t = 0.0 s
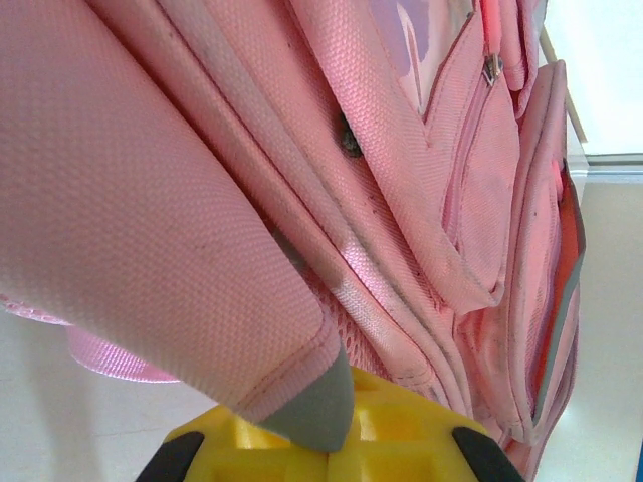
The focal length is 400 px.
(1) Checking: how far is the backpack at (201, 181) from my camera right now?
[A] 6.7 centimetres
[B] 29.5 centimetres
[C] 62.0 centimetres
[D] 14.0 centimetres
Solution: A
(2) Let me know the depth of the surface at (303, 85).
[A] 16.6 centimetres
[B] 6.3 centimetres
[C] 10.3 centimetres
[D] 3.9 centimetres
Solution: C
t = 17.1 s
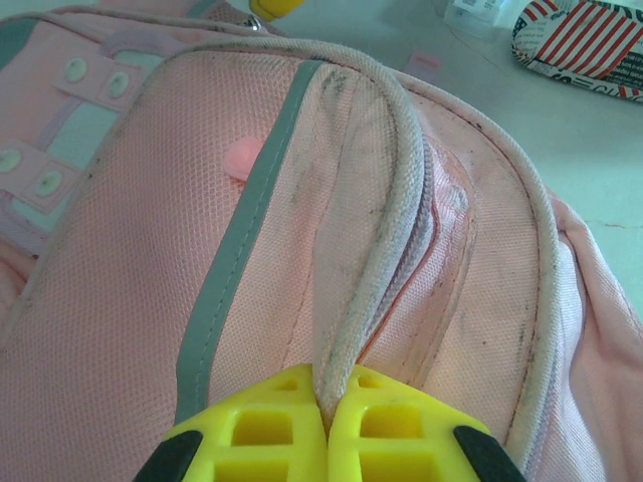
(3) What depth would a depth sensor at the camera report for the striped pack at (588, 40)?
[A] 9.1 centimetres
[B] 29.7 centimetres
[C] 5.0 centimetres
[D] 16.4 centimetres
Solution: B
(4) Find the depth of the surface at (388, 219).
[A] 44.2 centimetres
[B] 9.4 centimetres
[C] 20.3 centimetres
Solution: B
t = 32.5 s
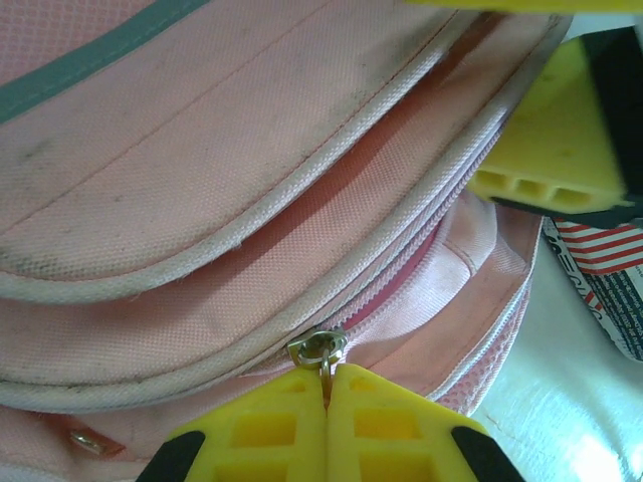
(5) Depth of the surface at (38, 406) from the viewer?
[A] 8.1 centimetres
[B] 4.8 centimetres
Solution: A
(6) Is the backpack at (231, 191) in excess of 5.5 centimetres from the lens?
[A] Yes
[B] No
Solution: A
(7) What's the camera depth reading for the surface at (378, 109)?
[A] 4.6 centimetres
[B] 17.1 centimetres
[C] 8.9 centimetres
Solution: C
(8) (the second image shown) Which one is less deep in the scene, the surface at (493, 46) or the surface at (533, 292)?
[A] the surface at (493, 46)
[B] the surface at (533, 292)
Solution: B
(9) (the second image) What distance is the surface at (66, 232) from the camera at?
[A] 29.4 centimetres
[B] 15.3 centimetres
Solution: B
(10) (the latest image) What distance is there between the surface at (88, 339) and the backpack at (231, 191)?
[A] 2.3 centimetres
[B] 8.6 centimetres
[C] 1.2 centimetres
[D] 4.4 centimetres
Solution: D
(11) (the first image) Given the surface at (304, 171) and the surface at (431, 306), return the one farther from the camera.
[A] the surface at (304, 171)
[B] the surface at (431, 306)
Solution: B
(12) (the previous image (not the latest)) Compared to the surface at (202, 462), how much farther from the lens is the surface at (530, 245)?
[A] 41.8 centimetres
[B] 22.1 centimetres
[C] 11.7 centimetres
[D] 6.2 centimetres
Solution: D
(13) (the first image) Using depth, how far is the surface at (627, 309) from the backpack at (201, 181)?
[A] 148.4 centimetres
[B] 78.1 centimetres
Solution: B
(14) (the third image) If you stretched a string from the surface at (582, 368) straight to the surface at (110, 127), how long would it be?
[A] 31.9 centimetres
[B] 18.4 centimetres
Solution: A
